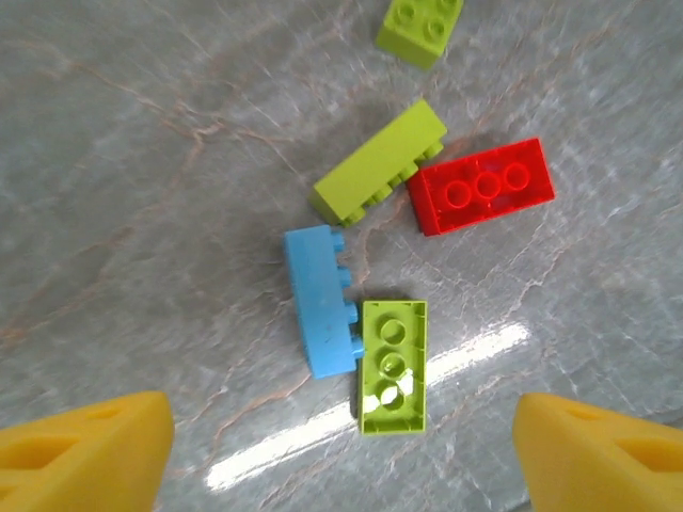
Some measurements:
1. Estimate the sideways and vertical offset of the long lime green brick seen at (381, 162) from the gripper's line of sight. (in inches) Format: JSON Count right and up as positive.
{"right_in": 0.7, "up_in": 1.2}
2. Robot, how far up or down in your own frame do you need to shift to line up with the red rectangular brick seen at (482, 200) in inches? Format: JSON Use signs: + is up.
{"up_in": 0.4}
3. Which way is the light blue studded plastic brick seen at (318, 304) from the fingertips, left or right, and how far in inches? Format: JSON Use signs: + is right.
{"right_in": -0.4}
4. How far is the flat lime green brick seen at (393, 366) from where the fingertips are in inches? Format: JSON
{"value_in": 4.6}
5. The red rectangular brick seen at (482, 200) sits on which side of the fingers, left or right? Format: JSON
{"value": "right"}
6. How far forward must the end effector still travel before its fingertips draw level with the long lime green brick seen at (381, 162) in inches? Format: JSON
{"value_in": 4.4}
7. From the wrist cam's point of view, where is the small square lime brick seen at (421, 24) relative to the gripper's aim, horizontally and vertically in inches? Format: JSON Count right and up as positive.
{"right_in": 1.4, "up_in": 3.4}
